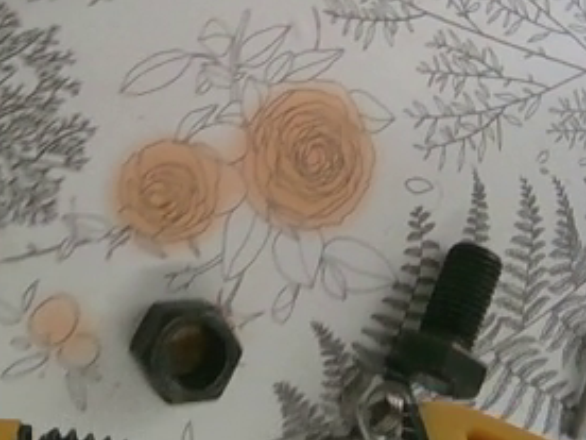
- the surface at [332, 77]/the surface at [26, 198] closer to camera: surface at [26, 198]
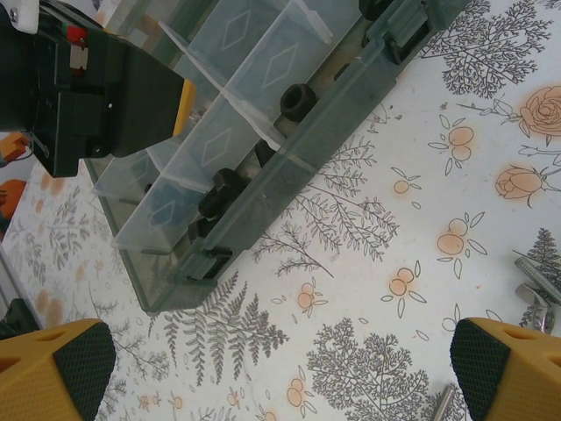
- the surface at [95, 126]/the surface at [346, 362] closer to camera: surface at [95, 126]
